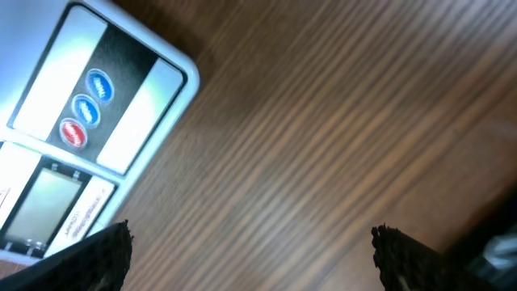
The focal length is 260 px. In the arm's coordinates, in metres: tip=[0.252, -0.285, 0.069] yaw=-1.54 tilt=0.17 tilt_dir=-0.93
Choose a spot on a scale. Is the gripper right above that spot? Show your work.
Scale: pixel (99, 84)
Spot straight below the gripper: (240, 155)
Offset right in the picture ≈ -0.067 m
Offset up in the picture ≈ 0.049 m
Picture right, in the arm's axes = (cos(yaw), sin(yaw)) = (cos(-1.54), sin(-1.54)) = (0.031, -1.000)
Picture up, in the arm's axes = (-sin(yaw), cos(yaw)) = (1.000, 0.031)
Move = offset right × picture right + offset up × picture up = -0.067 × (0.031, -1.000) + 0.049 × (1.000, 0.031) = (0.047, 0.069) m
Goal = tip + move = (0.252, -0.285) + (0.047, 0.069) = (0.299, -0.216) m
Distance to move = √(0.047² + 0.069²) = 0.083 m
Lined up (within 0.02 m)? 0.083 ≥ 0.02, so no
